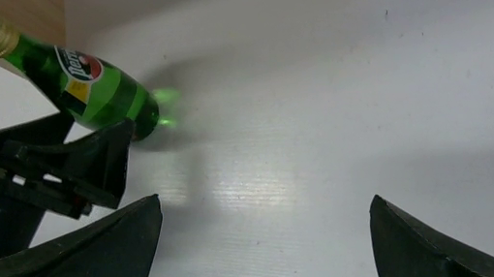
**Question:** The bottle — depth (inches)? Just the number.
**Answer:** 13.5

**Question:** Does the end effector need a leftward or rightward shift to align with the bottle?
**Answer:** left

